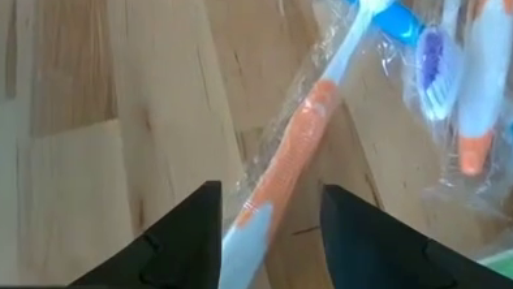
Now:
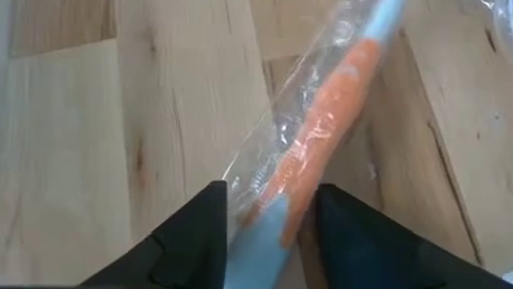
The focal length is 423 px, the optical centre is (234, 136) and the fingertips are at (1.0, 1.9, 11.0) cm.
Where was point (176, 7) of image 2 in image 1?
[165, 90]
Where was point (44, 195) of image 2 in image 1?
[66, 250]
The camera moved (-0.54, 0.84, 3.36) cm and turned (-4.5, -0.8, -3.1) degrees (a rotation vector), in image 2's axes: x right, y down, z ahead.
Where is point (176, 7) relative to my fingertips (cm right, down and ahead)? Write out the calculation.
Match in image 1: (165, 90)
Lens distortion: small
Without the rotation = (165, 90) rotated by (4.5, 0.8, 3.1) degrees = (174, 53)
Disparity in y = 53 − 7 = 46 px
Pixels from centre = 53 − 136 = -83 px
Depth = (focal length × move down − pixels from centre × move ahead) / disparity = (423 × 0.84 − (-83) × 3.36) / 46 = (355.32 − (-278.88)) / 46 = 634.2 / 46 = 13.8 cm
Right of the camera = (x − centre x) × depth / focal length = (176 − 234) × 13.8 / 423 = -1.9 cm
Down from the camera = (y − centre y) × depth / focal length = (7 − 136) × 13.8 / 423 = -4.2 cm
Offset = (right, down, depth) − fingertips = (-1.9, -4.2, 13.8) − (1.0, 1.9, 11.0) = (-2.9, -6.1, 2.8) cm
Between the fingers? no
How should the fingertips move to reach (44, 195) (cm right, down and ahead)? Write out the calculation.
Match in image 1: (66, 250)
Lens distortion: small
Without the rotation = (66, 250) rotated by (4.5, 0.8, 3.1) degrees = (71, 206)
Disparity in x = 71 − 44 = 27 px
Pixels from centre = 71 − 234 = -163 px
Depth = (focal length × move right − pixels from centre × move ahead) / disparity = (423 × (-0.54) − (-163) × 3.36) / 27 = (-228.42 − (-547.68)) / 27 = 319.26 / 27 = 11.8 cm
Right of the camera = (x − centre x) × depth / focal length = (44 − 234) × 11.8 / 423 = -5.3 cm
Down from the camera = (y − centre y) × depth / focal length = (195 − 136) × 11.8 / 423 = 1.6 cm
Offset = (right, down, depth) − fingertips = (-5.3, 1.6, 11.8) − (1.0, 1.9, 11.0) = (-6.3, -0.3, 0.8) cm
Between the fingers? no
